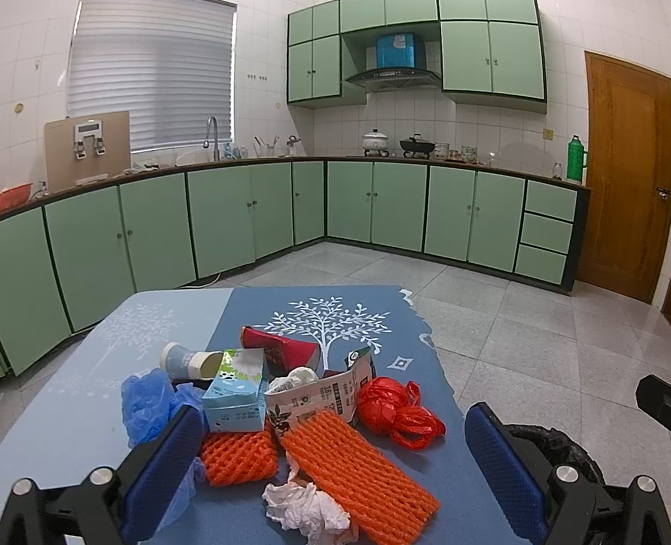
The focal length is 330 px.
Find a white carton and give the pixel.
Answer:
[318,400]

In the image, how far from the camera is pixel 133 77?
65.73 inches

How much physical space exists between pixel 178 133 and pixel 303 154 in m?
1.404

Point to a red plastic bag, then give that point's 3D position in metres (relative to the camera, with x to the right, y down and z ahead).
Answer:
(398, 411), at (0.058, 0.126, 0.278)

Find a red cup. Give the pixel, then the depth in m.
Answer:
(280,349), 0.340 m

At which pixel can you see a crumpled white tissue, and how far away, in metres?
(307,509), 0.176 metres

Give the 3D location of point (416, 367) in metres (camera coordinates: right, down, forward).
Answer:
(0.100, 0.116, 0.381)

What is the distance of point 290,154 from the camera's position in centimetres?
305.1

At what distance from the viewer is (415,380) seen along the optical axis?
362mm

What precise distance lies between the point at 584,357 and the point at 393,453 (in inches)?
58.88

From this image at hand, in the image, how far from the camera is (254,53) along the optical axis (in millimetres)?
2441

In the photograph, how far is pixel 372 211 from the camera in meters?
2.646

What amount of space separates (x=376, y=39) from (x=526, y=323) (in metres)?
2.604

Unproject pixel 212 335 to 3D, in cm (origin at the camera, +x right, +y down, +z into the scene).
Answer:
(-18.9, 9.4, 47.1)

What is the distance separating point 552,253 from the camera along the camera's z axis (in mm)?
1886

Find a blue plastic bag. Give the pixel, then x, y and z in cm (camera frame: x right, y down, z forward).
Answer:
[147, 408], at (-15.7, 10.8, 22.2)

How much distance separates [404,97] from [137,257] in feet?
8.375

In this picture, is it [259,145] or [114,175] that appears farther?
[259,145]

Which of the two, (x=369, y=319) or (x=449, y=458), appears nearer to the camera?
(x=449, y=458)

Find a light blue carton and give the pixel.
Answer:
[235, 392]

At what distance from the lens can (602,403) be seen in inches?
35.45

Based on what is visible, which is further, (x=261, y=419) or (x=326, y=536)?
(x=261, y=419)

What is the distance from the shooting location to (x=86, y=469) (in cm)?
21.0
